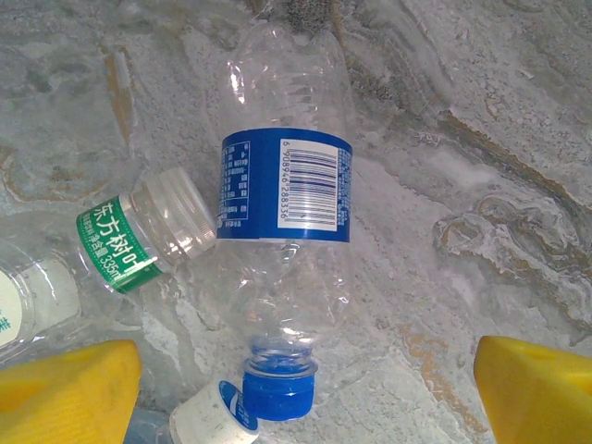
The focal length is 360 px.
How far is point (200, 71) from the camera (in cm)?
19.3
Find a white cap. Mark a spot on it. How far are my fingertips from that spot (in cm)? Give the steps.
Where the fingertips would meet: at (305, 359), depth ≈ 9.3 cm
White cap: at (211, 421), depth ≈ 14.0 cm
Forward = object depth - fingertip depth = 14.0 - 9.3 = 4.7 cm
Right of the fingertips ≈ -3.6 cm
Down from the fingertips ≈ 4.2 cm
Straight-line distance = sqrt(forward^2 + right^2 + down^2) = sqrt(4.7^2 + (-3.6)^2 + 4.2^2) = 7.3 cm
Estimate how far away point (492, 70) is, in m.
0.202
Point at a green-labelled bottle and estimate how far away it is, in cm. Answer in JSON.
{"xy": [139, 236], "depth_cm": 14.5}
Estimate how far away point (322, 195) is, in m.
0.137
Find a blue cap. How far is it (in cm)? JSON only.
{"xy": [278, 394], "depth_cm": 14.2}
